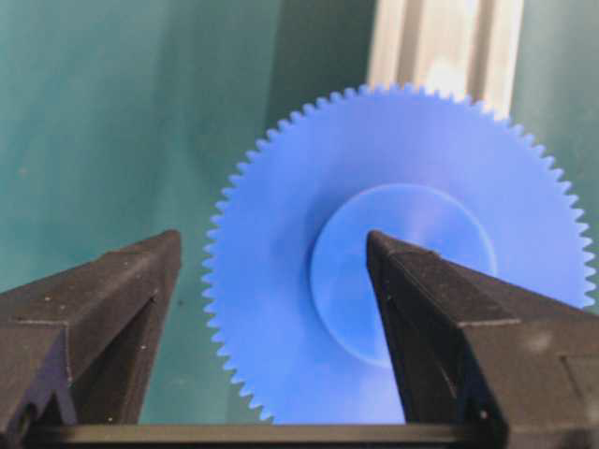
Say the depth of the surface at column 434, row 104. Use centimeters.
19.0 centimeters

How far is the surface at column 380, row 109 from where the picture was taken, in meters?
0.190 meters

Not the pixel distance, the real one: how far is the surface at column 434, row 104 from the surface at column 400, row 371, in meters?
0.093 meters

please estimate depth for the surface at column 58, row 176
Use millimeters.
236 millimeters

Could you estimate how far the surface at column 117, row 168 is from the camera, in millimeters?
237 millimeters

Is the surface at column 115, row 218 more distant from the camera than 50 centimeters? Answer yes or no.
no

